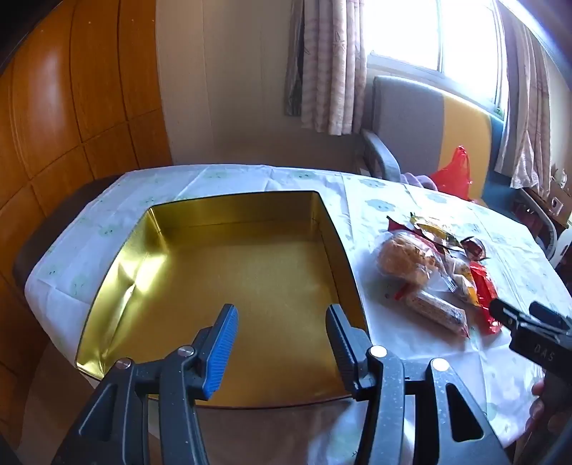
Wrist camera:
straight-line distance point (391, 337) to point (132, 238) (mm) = 358
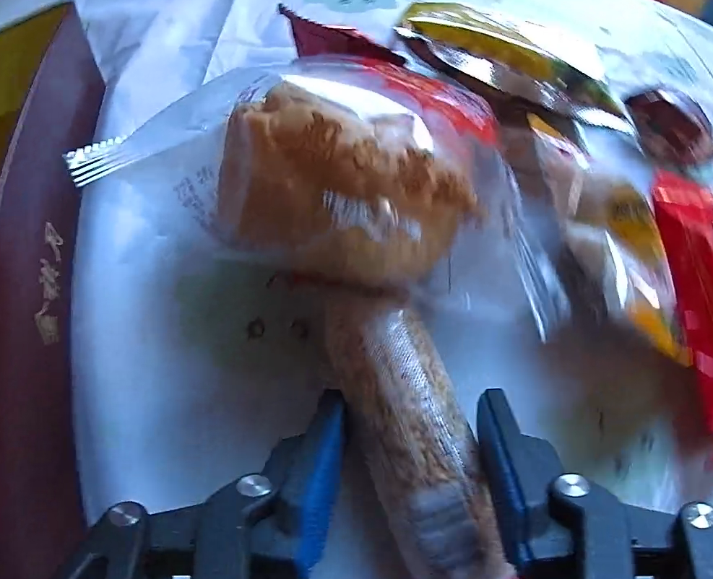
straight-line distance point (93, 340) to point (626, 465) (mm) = 186
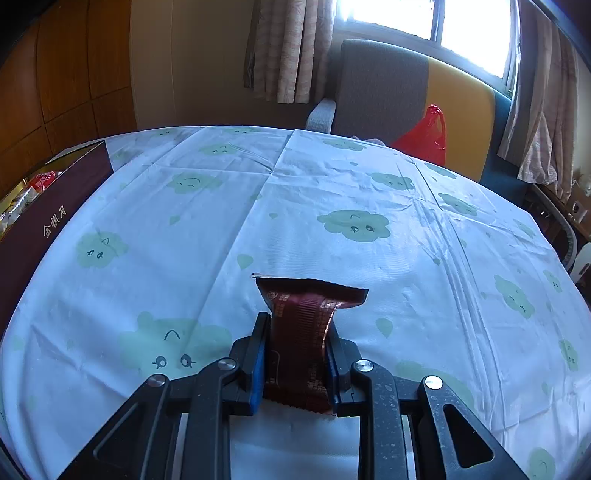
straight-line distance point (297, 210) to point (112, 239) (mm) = 174
